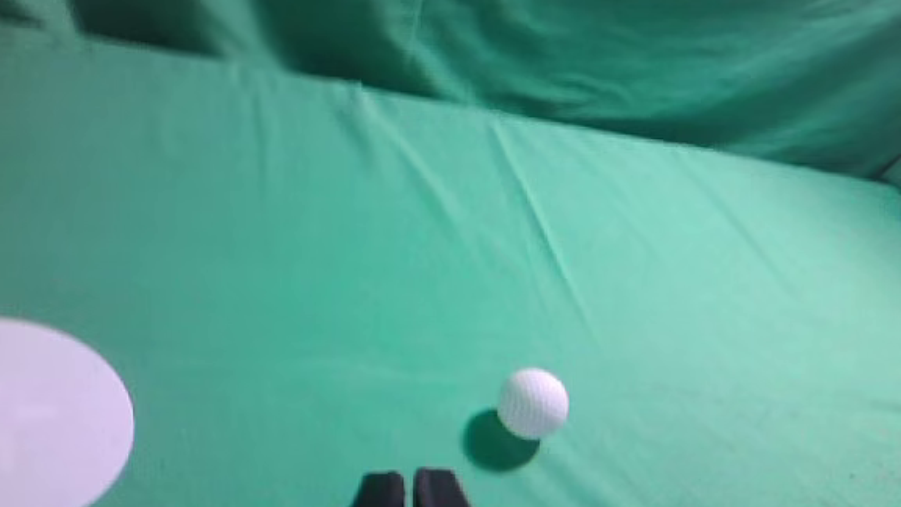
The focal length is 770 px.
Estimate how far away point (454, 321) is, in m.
0.508
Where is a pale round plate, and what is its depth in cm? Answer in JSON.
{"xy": [16, 417], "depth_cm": 35.7}
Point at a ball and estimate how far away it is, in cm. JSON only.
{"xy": [534, 401], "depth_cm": 42.2}
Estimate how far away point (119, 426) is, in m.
0.373
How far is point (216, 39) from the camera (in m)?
0.674
